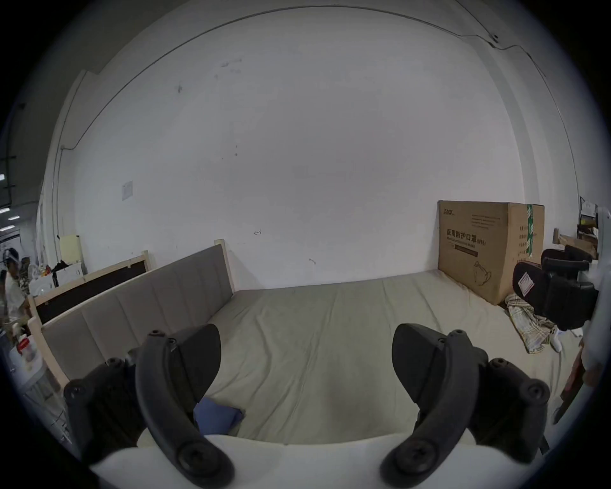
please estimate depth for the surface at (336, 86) 90.2 centimetres
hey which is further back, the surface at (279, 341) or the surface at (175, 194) the surface at (175, 194)
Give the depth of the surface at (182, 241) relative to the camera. 118.8 centimetres
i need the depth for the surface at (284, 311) 87.5 centimetres
